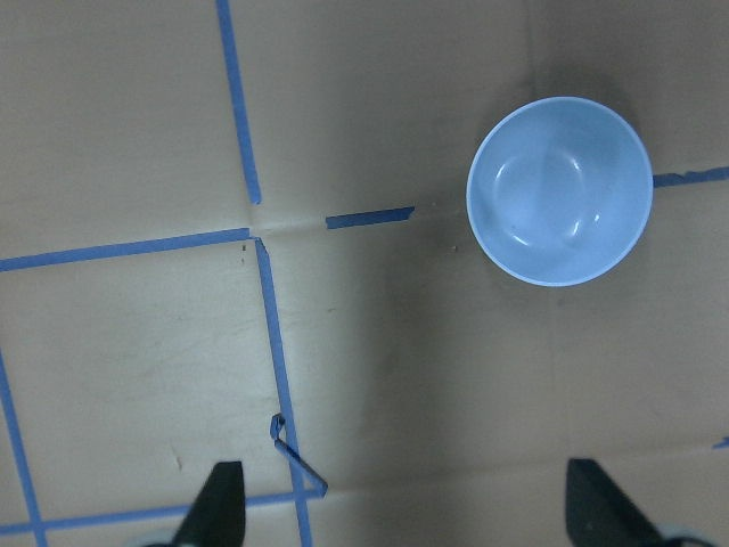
how far away is pixel column 630, row 56 from the camera in this shot
Report lengths in millimeters. Roughly is fine. Tell me briefly.
Answer:
It's about 400mm away.
How far away does pixel column 229, row 392 sit from the point where this was shot (millimeters)? Roughly is fine. Tell me briefly.
Answer:
450mm from the camera.
Is pixel column 673, row 515 nearer to the point the photo was taken from than pixel column 277, row 135? True or false?
Answer:
false
what is distance of pixel column 215, row 515 to the camera
Report lengths in millimeters. Roughly is fine. Tell me briefly.
Answer:
Depth: 111mm.
At what distance from the camera does pixel column 201, row 244 appear (millimeters)? Roughly is fine. Tell me briefly.
Answer:
Pixel column 201, row 244 sits about 427mm away.
Calculate the distance from pixel column 481, row 329 to pixel column 277, row 135. Report lengths in millimeters. Roughly is fine. Tell me briefly.
Answer:
I'd say 227mm.
Range to pixel column 481, row 329 (millimeters)? Roughly is fine. Tell me briefly.
Answer:
444mm or so.
Pixel column 229, row 392 to pixel column 630, row 56, how far (millimeters)? Roughly is fine. Tell me briefly.
Answer:
Close to 414mm.
